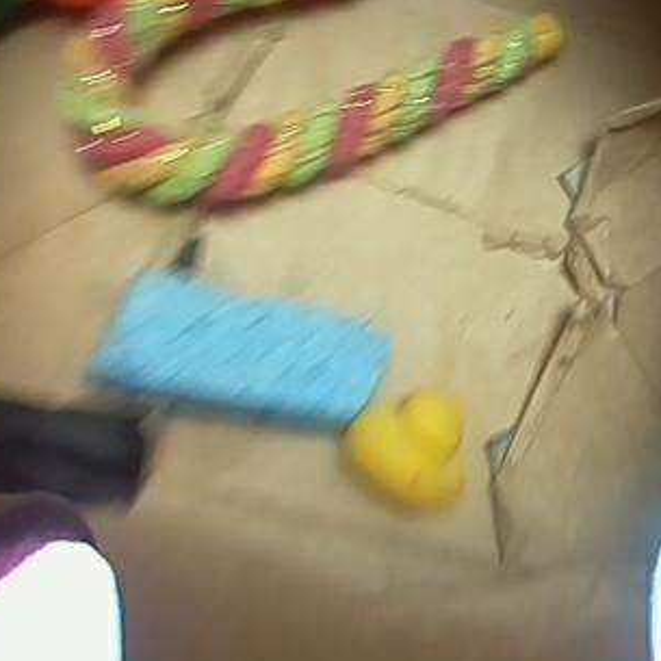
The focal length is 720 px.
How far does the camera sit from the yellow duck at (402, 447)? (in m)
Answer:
0.178
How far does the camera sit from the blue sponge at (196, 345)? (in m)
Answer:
0.172
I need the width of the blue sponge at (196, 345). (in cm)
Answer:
2.9
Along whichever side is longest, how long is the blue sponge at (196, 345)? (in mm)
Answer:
65
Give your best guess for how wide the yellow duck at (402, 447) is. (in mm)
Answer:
28
